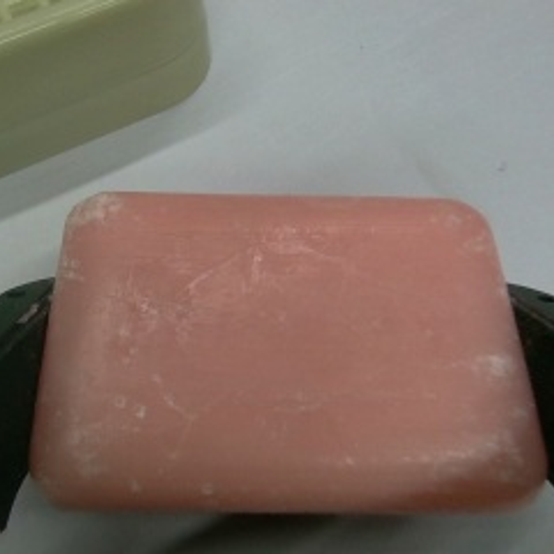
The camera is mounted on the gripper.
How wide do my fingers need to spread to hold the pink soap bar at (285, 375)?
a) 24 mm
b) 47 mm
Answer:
b)
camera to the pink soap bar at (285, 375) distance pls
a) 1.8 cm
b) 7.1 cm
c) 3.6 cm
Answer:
b)
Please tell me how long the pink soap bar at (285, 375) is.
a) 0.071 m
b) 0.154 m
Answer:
a)
